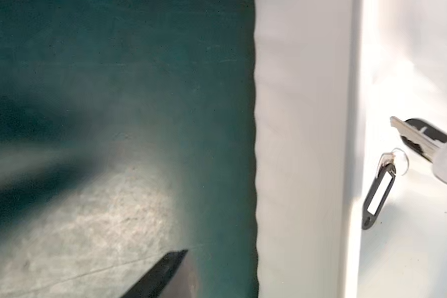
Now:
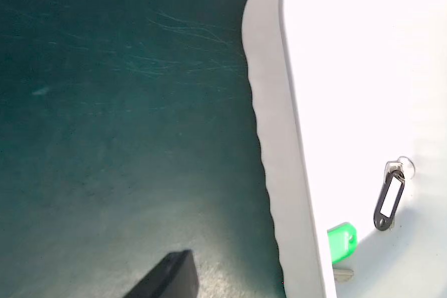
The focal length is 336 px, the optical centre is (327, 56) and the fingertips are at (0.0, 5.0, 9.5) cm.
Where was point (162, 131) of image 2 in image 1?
[118, 100]
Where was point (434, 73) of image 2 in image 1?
out of view
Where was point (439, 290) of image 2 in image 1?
out of view
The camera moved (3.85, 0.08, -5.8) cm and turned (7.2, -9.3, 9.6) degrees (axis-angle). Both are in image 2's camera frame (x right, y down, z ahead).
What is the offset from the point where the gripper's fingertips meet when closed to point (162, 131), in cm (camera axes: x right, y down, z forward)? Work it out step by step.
Match in image 1: (118, 100)
Lens distortion: small, but non-square pixels can throw off triangulation
Estimated depth ~ 16.9 cm
Right of the camera ~ -8.3 cm
Down from the camera ~ 3.5 cm
Offset = (right, down, depth) - fingertips = (-8.3, 3.5, 16.9) - (0.0, 5.0, 9.5) = (-8.3, -1.5, 7.4) cm
Between the fingers? no
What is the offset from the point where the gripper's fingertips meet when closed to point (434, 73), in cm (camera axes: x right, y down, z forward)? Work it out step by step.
Match in image 1: out of view, so can't triangulate
Estimated depth ~ 24.7 cm
Right of the camera = (x - centre x) * depth / focal length = (434 - 327) * 24.7 / 336 = 7.9 cm
Down from the camera = (y - centre y) * depth / focal length = (73 - 56) * 24.7 / 336 = 1.2 cm
Offset = (right, down, depth) - fingertips = (7.9, 1.2, 24.7) - (0.0, 5.0, 9.5) = (7.9, -3.8, 15.2) cm
Between the fingers? no
